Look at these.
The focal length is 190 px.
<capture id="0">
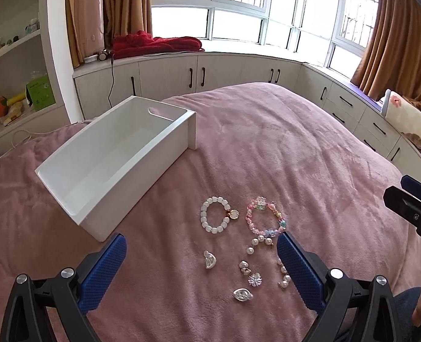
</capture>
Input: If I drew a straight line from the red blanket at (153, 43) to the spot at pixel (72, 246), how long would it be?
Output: Roughly 106.4 cm.
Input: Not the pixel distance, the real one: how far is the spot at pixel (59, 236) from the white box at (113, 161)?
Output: Roughly 20.8 cm.
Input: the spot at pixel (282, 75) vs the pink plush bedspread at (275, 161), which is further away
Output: The spot at pixel (282, 75).
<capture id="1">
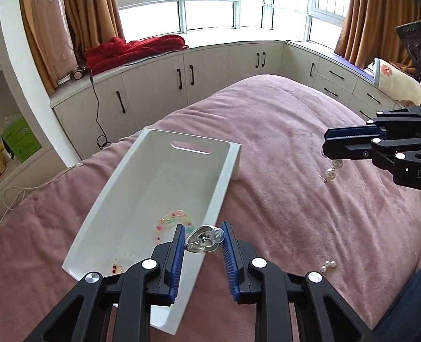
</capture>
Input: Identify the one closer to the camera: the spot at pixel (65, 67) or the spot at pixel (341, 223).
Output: The spot at pixel (341, 223).
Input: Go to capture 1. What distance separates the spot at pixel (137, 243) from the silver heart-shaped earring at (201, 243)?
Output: Roughly 23.8 cm.
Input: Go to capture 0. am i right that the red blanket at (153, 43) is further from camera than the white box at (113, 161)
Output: Yes.
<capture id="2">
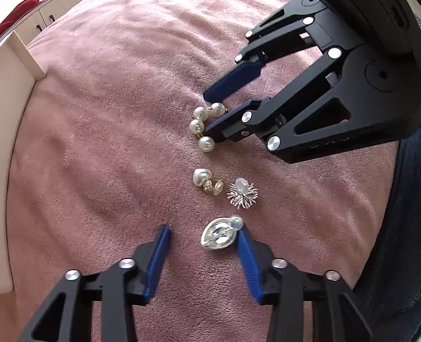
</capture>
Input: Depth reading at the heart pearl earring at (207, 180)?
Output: Roughly 12.5 cm.
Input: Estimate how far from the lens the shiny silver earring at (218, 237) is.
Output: Roughly 11.0 cm.
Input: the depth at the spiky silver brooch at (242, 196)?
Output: Roughly 12.3 cm.
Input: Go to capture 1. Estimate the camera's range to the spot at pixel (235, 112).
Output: Roughly 51.5 cm.
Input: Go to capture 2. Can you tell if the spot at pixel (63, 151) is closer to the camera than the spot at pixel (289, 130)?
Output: No.
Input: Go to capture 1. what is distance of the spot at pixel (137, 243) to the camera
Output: Roughly 29.8 cm.
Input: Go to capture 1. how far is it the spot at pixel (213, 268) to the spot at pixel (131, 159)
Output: Roughly 22.6 cm.
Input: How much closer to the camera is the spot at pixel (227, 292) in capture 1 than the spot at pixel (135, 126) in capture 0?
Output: 19.8 cm.
